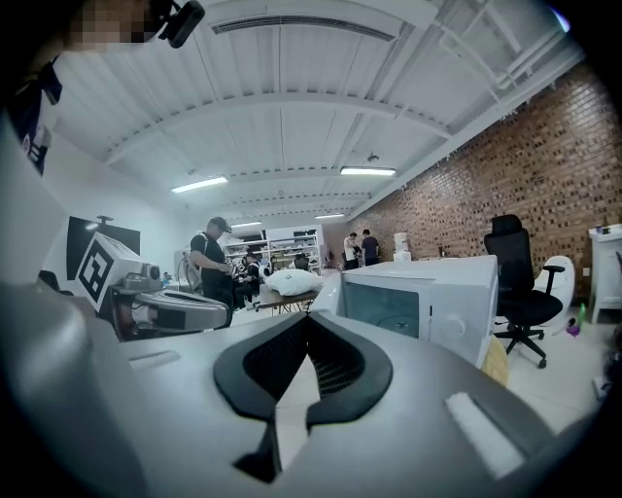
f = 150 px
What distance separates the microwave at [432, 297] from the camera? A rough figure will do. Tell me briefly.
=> 0.2 meters, roughly.
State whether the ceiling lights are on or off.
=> On
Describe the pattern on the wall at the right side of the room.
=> Brown brickwork
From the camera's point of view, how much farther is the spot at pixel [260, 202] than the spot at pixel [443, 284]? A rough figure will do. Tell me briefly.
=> The spot at pixel [260, 202] sits 4.3 meters further back.
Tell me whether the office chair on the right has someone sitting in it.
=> No, it's empty.
